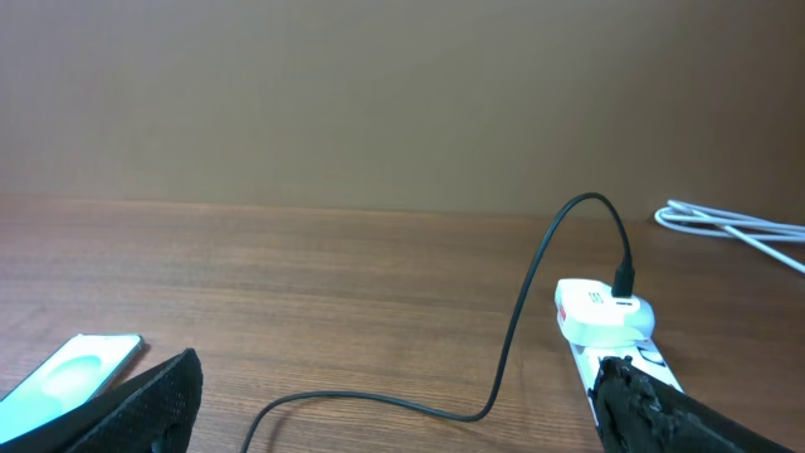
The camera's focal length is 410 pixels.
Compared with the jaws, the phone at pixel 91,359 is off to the left.
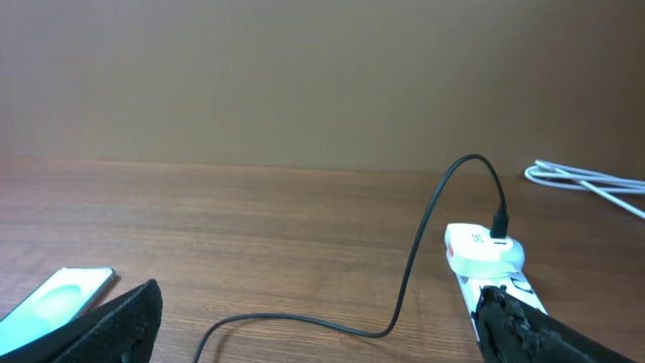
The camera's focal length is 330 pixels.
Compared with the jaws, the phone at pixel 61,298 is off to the left.
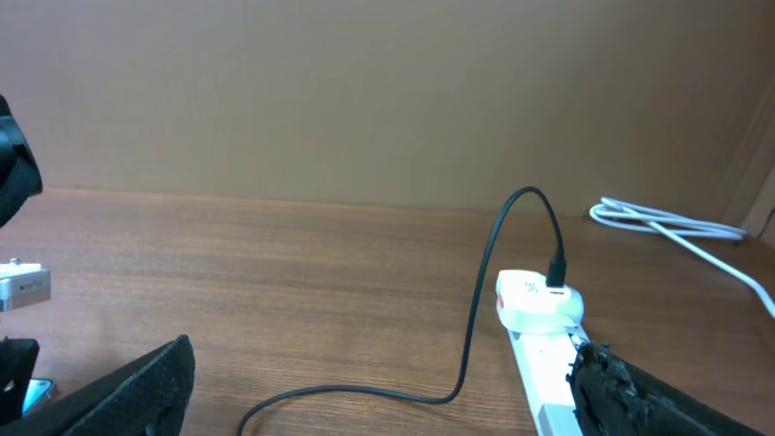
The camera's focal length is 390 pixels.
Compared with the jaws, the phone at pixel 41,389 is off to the left.
